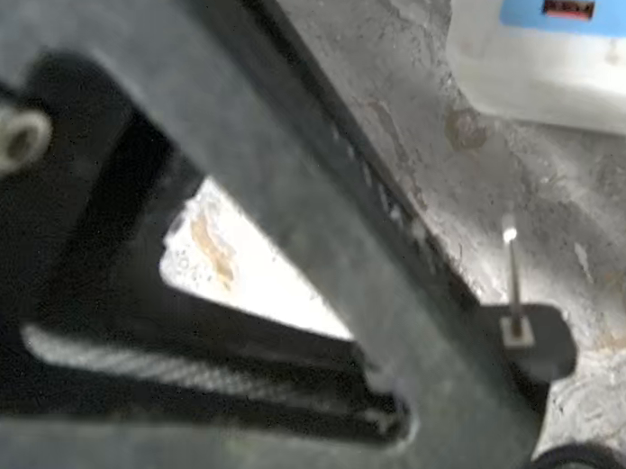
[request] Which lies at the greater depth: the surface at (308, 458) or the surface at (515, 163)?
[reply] The surface at (515, 163).
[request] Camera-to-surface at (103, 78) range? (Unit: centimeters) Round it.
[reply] 7 centimetres.
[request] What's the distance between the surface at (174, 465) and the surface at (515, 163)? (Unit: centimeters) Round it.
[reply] 13 centimetres.
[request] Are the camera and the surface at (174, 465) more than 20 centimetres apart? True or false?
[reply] False.
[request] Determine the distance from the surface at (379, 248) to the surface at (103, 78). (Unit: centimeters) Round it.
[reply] 3 centimetres.
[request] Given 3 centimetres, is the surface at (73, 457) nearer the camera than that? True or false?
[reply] False.
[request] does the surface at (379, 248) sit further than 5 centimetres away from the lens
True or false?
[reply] True.
